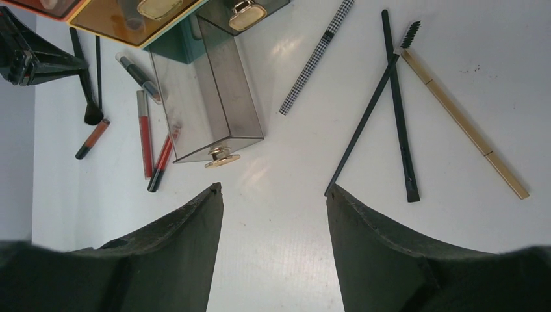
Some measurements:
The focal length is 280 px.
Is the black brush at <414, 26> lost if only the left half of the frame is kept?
Yes.
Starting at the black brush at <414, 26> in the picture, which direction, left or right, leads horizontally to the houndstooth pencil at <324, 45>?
Left.
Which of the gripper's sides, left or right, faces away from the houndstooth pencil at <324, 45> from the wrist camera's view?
Left.
